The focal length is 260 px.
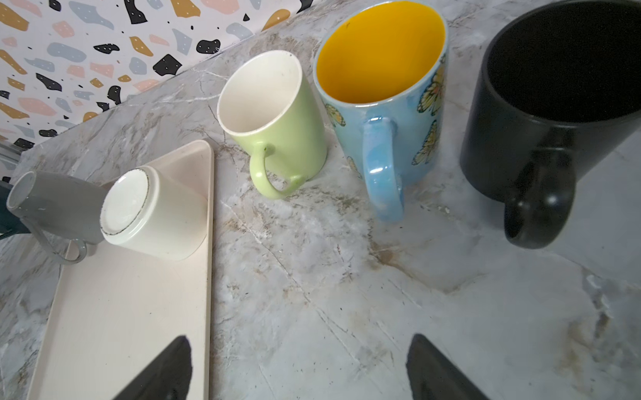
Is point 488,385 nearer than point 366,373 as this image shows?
Yes

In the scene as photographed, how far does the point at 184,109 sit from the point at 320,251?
13.46 inches

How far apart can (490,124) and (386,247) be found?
0.116m

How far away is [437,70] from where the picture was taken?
14.9 centimetres

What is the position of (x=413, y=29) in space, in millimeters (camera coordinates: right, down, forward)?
(63, -109, 185)

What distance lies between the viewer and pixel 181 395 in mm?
83

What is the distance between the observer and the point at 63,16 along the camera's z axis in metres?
0.402

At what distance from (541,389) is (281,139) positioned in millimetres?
234

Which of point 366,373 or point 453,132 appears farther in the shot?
point 453,132

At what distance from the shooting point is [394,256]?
231 mm

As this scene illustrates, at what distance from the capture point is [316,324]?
9.04 inches

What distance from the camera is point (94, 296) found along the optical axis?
1.079 feet

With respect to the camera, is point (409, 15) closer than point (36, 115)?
Yes

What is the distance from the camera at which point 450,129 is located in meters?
0.257

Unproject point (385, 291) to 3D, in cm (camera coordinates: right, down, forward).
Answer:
(5.4, 7.1, 22.3)

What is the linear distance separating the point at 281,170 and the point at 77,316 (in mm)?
346

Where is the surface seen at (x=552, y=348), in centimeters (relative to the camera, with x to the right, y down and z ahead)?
(14.9, 9.0, 18.0)

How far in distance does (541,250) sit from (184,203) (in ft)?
1.054

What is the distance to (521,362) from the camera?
0.182 m

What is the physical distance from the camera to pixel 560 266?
0.638 ft

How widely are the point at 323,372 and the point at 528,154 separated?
0.669 feet

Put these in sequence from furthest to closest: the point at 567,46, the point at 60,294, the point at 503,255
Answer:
the point at 60,294 → the point at 503,255 → the point at 567,46

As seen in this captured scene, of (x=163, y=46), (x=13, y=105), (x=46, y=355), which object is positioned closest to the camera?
(x=46, y=355)
